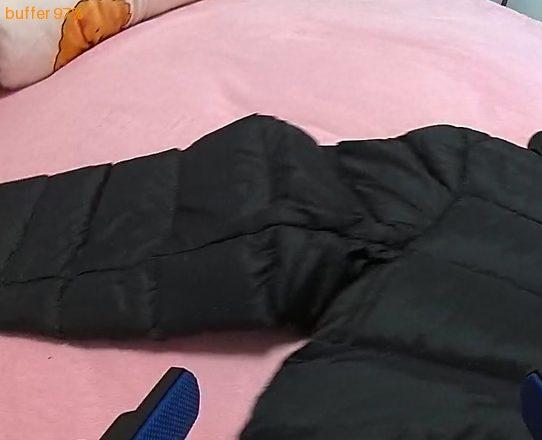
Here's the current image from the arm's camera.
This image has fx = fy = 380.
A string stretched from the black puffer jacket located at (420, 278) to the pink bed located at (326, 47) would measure 482 millimetres.
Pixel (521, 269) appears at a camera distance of 221 millimetres.
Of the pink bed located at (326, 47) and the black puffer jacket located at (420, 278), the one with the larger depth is the pink bed.
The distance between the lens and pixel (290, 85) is 482 millimetres.
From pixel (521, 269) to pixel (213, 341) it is 213 millimetres.
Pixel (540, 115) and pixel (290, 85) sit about 370 millimetres from each other.
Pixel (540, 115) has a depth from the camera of 454 millimetres.
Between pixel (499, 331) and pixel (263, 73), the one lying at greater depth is pixel (263, 73).
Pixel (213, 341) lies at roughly 233 millimetres from the camera.
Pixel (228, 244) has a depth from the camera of 229 millimetres.
